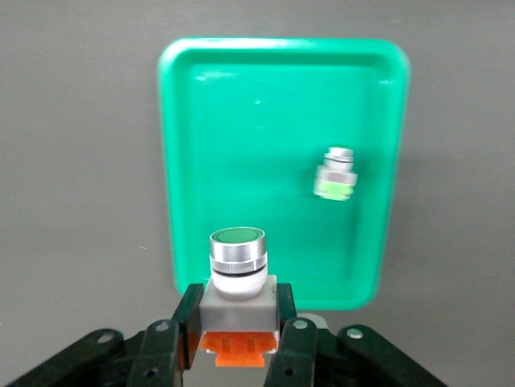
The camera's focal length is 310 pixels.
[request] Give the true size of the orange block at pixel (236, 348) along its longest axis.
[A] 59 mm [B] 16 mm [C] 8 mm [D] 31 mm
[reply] [D] 31 mm
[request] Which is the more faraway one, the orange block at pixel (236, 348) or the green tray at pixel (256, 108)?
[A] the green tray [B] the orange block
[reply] [A] the green tray
